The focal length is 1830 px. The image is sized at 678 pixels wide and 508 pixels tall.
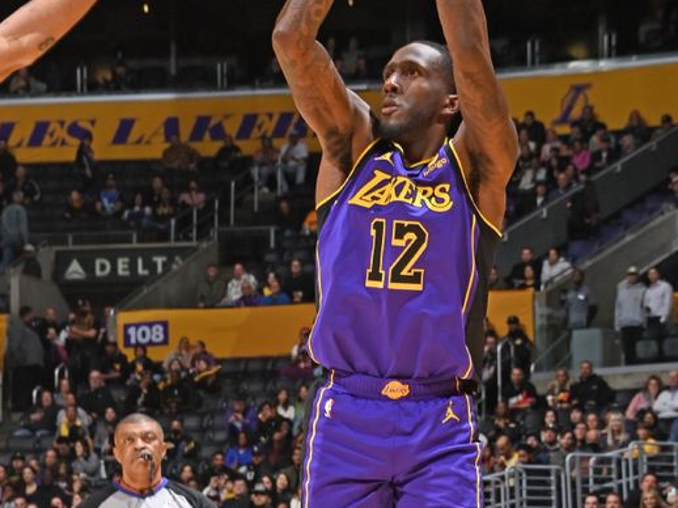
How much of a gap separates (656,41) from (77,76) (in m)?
11.5

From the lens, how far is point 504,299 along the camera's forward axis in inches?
1007

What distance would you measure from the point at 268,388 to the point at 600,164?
7307mm

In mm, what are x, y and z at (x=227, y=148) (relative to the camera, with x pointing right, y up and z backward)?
(-2014, 1897, -33043)

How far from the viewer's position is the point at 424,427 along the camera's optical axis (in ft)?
18.9

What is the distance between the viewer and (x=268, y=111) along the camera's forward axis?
34.0 m

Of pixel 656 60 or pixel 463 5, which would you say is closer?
pixel 463 5

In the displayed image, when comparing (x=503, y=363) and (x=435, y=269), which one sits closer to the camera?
(x=435, y=269)

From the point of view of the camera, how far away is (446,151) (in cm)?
607

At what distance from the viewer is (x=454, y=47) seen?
19.2 feet

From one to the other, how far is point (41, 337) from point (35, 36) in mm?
23399

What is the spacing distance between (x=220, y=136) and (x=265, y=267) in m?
5.45

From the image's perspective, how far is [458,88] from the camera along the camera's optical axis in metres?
5.94

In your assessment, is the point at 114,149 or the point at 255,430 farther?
the point at 114,149

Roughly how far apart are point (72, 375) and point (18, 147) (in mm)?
9736

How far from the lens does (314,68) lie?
5.94m

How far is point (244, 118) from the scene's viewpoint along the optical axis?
3405 centimetres

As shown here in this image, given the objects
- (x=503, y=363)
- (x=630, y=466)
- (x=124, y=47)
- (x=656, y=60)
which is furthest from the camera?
(x=124, y=47)

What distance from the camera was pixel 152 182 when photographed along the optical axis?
32.5 m

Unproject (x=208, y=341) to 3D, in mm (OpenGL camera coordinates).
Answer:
(-1965, -1313, -27809)

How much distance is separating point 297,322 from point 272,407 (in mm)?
4068

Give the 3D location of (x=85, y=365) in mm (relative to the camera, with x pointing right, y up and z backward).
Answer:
(-3563, -1573, -25991)

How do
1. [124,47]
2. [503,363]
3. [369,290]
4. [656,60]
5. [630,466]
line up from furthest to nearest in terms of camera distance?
[124,47] → [656,60] → [503,363] → [630,466] → [369,290]
